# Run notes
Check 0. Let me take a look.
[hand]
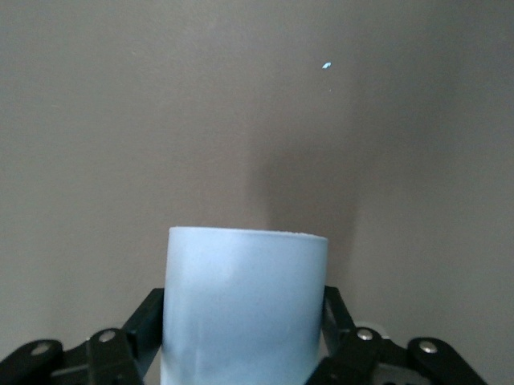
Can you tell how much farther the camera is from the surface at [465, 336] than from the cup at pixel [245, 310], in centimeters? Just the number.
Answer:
15.6
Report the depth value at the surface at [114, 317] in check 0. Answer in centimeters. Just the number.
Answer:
27.6
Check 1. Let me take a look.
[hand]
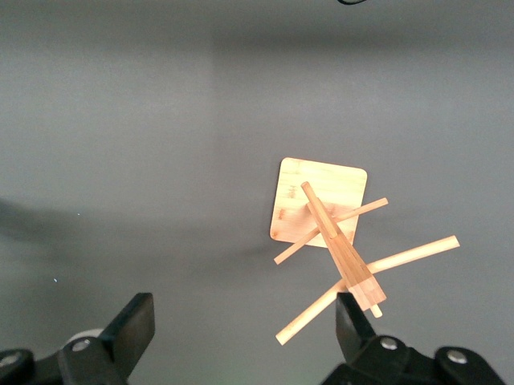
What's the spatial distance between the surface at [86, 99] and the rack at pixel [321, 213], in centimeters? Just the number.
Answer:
49.3
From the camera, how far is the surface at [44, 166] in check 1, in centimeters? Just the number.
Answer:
60.4
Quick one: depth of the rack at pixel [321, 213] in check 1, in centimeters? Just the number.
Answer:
37.0
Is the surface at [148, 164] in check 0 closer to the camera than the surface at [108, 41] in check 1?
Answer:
yes
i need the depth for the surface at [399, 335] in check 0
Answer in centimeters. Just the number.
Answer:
26.6
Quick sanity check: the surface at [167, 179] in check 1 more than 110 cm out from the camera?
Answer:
no
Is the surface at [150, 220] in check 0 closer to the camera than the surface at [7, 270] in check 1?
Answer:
yes
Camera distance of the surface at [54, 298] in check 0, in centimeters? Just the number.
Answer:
27.8
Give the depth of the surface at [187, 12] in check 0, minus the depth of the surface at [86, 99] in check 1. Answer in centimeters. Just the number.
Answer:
-31.6
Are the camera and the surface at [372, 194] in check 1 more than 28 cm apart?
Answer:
yes
